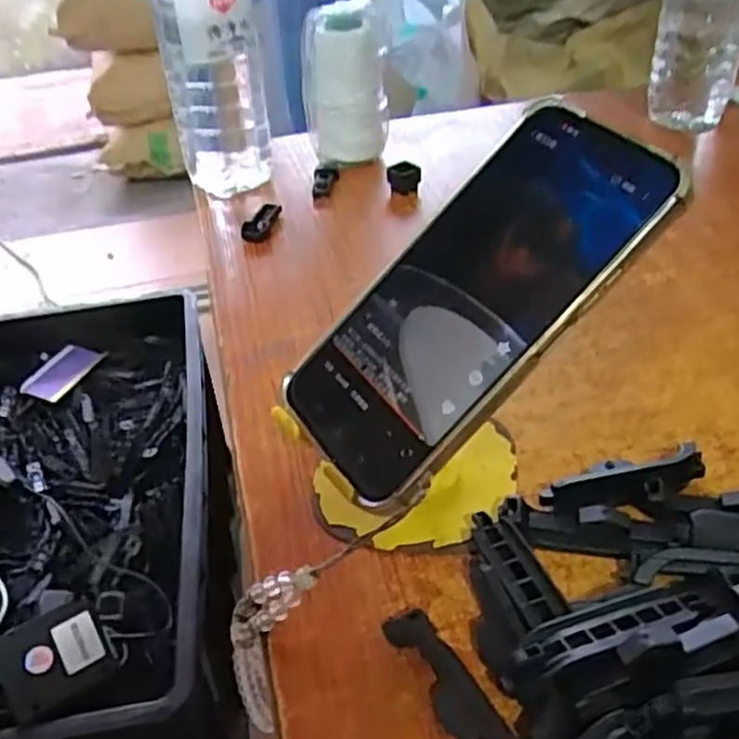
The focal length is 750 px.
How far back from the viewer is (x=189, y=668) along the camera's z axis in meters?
0.606

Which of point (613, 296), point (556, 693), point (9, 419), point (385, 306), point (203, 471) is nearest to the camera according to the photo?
point (556, 693)

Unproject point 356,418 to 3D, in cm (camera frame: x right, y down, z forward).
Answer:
(-0.5, 2.0, 29.8)

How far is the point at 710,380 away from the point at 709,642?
18.4cm

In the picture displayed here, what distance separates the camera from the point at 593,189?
281 millimetres

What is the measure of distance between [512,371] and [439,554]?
0.092 meters

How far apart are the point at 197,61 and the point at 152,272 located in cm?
125.8

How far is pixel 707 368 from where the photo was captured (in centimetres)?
40.0

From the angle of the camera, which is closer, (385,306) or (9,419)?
(385,306)

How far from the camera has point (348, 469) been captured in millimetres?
287

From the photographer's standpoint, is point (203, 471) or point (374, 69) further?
point (203, 471)

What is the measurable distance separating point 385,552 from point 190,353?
2.187 feet

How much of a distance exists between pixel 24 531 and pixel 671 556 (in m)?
0.686

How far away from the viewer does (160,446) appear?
84.3 centimetres

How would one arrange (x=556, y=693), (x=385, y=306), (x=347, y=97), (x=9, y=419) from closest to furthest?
1. (x=556, y=693)
2. (x=385, y=306)
3. (x=347, y=97)
4. (x=9, y=419)

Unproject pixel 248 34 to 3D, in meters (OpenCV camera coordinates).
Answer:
(-0.086, -0.239, 0.533)

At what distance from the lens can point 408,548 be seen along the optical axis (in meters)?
0.317

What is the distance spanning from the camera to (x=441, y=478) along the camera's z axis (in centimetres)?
33.9

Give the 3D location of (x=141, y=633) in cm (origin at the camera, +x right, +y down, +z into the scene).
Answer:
(-20.0, 23.2, 65.6)

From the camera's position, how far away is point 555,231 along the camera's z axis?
287 millimetres

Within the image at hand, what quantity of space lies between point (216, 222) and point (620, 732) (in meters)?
0.488

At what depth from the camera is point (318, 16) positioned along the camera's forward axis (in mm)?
559
